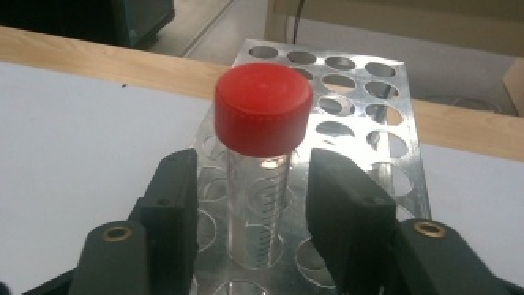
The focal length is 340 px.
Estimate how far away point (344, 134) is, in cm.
16.1
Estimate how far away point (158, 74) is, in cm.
37.0
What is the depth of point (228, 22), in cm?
209.9
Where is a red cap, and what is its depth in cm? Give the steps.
Pixel: (262, 90)
Edge pixels: (215, 110), (308, 110)
Size in pixels = 308 - 215 = 93 px
Actual size ≈ 1.9 cm
Depth = focal length * actual size / size in pixels = 340 * 1.9 / 93 = 6.9 cm
